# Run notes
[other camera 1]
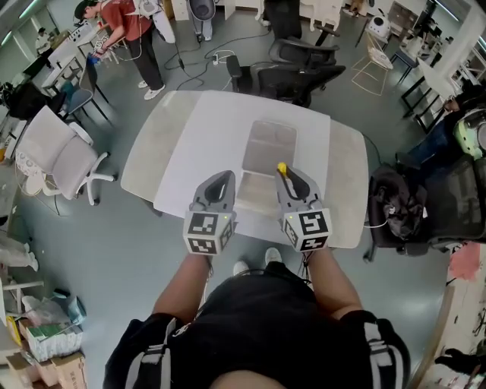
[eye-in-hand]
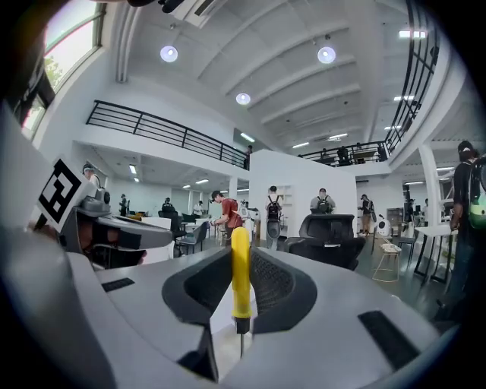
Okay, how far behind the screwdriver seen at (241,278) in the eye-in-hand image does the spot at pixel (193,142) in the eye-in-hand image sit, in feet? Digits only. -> 11.3
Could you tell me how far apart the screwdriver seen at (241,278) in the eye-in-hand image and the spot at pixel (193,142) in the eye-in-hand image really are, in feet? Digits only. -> 13.9
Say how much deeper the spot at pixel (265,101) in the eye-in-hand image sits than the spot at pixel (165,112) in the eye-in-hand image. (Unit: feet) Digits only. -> 5.3
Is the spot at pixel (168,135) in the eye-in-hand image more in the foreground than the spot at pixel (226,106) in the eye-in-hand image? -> yes
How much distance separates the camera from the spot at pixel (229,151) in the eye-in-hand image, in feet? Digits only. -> 14.9
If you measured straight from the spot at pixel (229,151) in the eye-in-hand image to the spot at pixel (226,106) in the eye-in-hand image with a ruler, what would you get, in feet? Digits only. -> 6.9
